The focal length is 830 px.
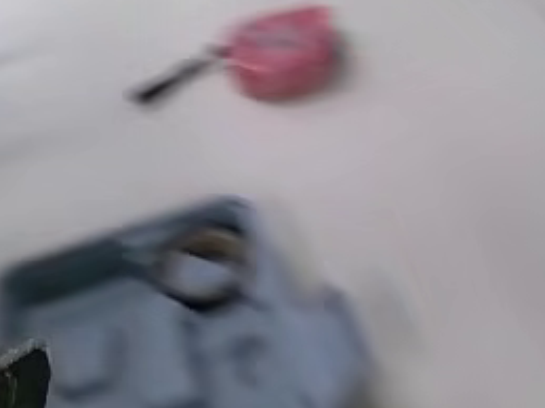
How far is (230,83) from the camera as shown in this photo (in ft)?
1.517

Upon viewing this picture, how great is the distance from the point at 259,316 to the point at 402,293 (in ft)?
0.198

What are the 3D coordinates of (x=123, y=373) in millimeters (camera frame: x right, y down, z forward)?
(-59, 67, 318)

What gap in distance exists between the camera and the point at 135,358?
32.2 centimetres

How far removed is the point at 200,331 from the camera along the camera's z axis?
324 millimetres

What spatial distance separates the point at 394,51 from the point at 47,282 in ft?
0.753

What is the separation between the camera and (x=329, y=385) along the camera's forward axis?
280 mm

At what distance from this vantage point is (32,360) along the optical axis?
0.098m

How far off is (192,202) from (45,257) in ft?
0.223

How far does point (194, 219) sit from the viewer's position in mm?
359

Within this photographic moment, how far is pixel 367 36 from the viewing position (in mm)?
476

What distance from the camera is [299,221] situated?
0.376 meters

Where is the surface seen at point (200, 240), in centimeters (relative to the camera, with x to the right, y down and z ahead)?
(-3.1, 1.6, 35.7)

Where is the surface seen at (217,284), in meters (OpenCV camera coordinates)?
(-0.023, 0.034, 0.337)

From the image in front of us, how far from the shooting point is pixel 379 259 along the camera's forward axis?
1.154 feet
